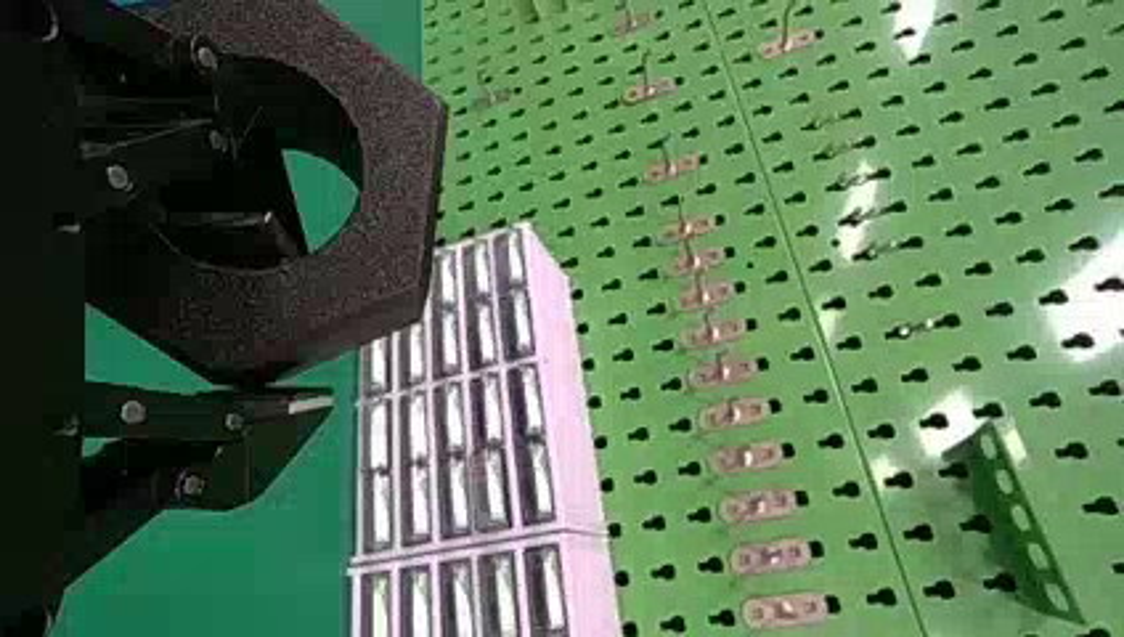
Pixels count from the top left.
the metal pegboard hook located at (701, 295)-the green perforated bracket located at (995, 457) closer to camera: the green perforated bracket
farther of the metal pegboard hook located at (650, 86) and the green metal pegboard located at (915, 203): the metal pegboard hook
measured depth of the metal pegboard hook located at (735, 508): 23.7 inches
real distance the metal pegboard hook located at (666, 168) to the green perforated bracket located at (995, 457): 19.8 inches
